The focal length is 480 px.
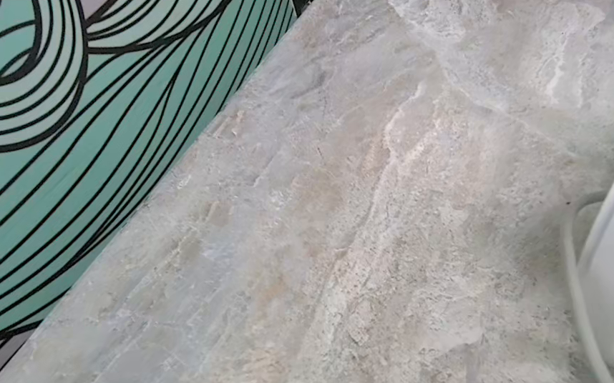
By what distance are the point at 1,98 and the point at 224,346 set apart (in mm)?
171

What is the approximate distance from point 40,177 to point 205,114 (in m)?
0.126

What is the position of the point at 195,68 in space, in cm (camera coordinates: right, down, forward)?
(-7.3, -7.8, 40.0)

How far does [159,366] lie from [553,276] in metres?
0.171

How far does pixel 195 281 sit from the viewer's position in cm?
24.5

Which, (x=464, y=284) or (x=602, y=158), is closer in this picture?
(x=464, y=284)

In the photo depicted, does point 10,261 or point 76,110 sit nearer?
point 10,261

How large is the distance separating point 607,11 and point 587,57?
0.189 ft

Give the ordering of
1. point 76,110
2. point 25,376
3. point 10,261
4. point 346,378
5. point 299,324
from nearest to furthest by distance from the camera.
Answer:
point 346,378 < point 299,324 < point 25,376 < point 10,261 < point 76,110

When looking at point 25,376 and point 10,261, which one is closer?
point 25,376

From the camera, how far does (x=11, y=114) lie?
30.0cm

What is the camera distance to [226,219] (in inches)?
10.60

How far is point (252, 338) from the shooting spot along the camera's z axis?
211mm

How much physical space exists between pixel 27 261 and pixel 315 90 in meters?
0.186

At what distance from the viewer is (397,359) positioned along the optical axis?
182 millimetres

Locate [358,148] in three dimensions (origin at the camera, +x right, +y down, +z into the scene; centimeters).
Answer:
(3.1, -2.2, 28.3)

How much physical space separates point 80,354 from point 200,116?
8.24 inches

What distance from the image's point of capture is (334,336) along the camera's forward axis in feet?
0.653

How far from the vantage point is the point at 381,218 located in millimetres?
239

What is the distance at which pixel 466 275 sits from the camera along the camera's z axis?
0.656 feet

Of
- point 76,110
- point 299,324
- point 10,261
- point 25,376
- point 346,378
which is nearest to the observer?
point 346,378

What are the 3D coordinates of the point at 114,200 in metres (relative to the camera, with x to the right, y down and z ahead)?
(-0.116, 0.010, 0.351)

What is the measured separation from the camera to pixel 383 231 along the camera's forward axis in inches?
9.17
